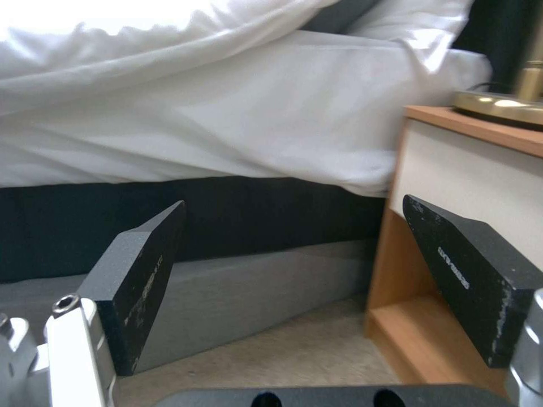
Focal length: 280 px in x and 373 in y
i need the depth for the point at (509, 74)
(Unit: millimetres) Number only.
646

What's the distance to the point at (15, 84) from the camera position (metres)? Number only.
0.323

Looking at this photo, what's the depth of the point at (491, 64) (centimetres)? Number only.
64.0

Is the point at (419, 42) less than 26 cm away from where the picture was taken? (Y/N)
N

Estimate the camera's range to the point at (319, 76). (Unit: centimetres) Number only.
45.9

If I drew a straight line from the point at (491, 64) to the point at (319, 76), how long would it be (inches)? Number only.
18.8

